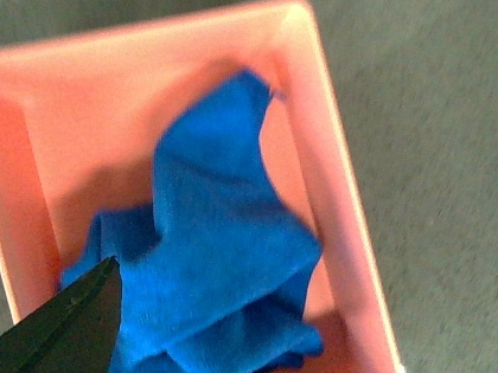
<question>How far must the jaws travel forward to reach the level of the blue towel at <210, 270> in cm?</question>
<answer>14.8</answer>
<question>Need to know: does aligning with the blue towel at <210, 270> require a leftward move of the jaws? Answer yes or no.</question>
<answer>Yes.</answer>
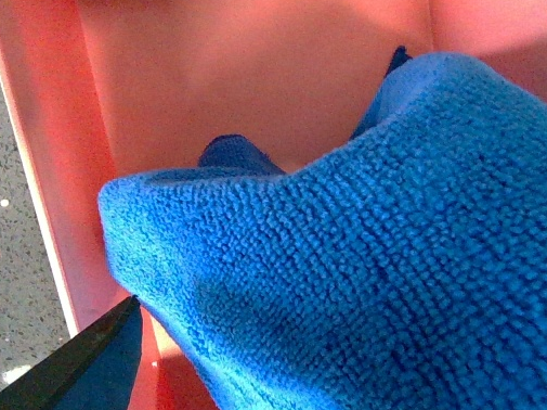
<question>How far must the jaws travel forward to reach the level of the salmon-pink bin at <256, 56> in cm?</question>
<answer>19.2</answer>
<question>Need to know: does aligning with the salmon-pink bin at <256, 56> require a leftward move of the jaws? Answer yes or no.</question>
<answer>Yes.</answer>
